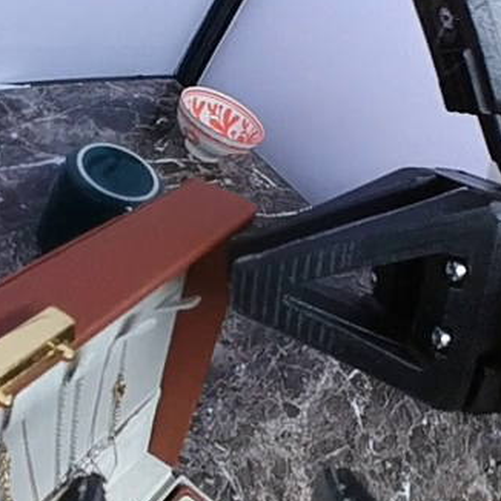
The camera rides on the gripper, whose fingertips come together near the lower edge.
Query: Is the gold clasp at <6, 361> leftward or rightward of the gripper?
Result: left
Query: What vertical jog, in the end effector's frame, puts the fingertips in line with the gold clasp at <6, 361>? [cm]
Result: up 2.1 cm
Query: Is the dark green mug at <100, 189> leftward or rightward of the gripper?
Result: left
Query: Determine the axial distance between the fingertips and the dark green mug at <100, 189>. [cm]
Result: 29.4 cm
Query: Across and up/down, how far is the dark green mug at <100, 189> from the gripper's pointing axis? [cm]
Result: left 7.7 cm, down 4.9 cm
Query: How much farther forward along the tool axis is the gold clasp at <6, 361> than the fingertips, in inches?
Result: 0.6 in
